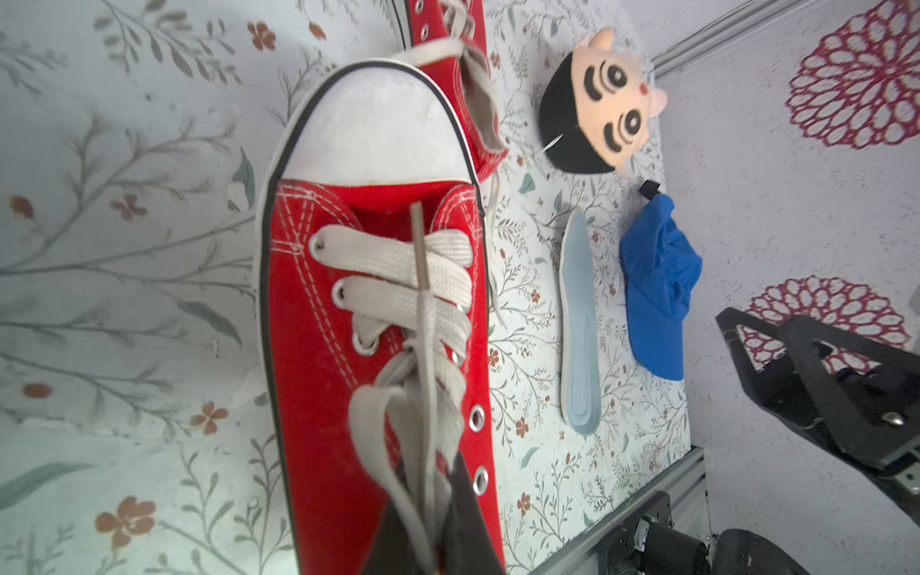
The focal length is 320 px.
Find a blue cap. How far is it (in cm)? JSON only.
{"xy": [672, 266], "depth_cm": 50.6}
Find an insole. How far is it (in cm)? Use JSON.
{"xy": [576, 266], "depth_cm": 37.3}
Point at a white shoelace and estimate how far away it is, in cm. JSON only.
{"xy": [432, 318], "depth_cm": 9.5}
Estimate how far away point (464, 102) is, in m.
0.217
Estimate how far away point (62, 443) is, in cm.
12.9
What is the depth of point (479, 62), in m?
0.232
